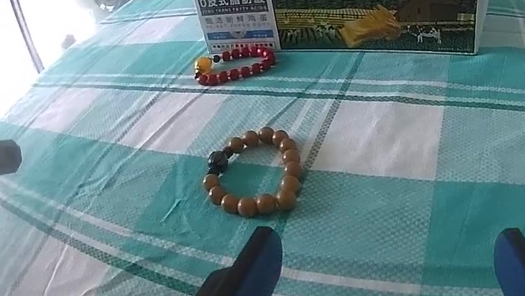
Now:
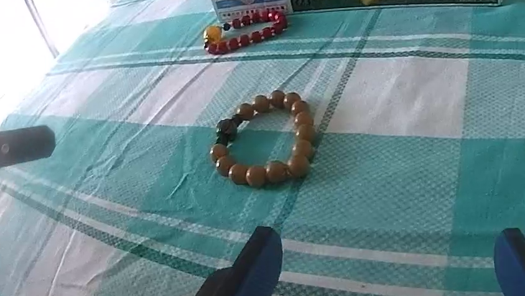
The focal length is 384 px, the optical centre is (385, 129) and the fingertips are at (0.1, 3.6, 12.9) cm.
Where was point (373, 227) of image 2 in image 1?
[354, 257]
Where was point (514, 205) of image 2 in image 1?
[480, 242]
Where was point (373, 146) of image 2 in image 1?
[354, 184]
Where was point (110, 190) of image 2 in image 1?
[103, 210]
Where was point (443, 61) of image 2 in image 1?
[421, 107]
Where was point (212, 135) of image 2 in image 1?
[204, 165]
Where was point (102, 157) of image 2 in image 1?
[94, 176]
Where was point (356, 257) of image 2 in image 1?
[338, 283]
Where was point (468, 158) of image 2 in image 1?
[440, 199]
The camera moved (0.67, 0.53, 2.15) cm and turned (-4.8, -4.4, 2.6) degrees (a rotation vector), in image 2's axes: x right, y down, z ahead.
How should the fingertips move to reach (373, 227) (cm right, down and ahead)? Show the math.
In image 1: (354, 257)
Lens distortion: too large to triangulate
Depth ≈ 16.9 cm
Right of the camera = (x - centre x) · depth / focal length = (373 - 385) · 16.9 / 384 = -0.5 cm
Down from the camera = (y - centre y) · depth / focal length = (227 - 129) · 16.9 / 384 = 4.3 cm
Offset = (right, down, depth) - fingertips = (-0.5, 4.3, 16.9) - (0.1, 3.6, 12.9) = (-0.6, 0.7, 4.0) cm
Between the fingers? no
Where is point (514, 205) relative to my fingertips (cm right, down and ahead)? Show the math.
In image 1: (480, 242)
Lens distortion: small
Corrected for the turn = (480, 242) rotated by (4.8, 4.4, -2.6) degrees = (514, 205)
Parallax in x = 514 - 514 = 0 px, too small to triangulate
Depth ≈ 16.8 cm
Right of the camera ≈ 5.9 cm
Down from the camera ≈ 3.5 cm
Offset = (right, down, depth) - fingertips = (5.9, 3.5, 16.8) - (0.1, 3.6, 12.9) = (5.8, -0.1, 3.9) cm
Between the fingers? no
